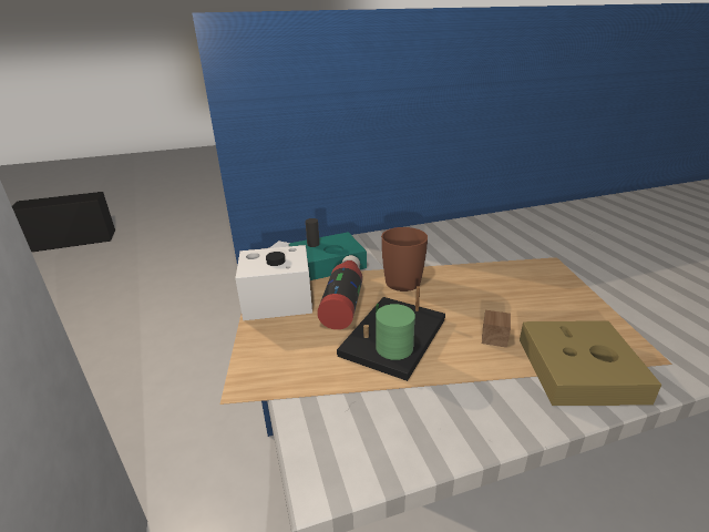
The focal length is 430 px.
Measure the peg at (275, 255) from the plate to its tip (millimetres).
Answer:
9
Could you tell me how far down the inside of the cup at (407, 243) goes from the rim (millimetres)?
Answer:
78
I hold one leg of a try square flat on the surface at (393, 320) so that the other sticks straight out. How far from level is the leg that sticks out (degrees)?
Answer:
89
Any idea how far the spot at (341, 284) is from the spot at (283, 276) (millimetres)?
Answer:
83
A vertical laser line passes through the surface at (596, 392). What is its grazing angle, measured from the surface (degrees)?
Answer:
0
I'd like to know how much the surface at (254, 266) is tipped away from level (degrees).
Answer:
0
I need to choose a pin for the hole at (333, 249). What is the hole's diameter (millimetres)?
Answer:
34
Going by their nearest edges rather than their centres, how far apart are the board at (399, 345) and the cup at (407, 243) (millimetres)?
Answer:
40
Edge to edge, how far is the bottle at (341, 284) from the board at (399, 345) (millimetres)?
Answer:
10
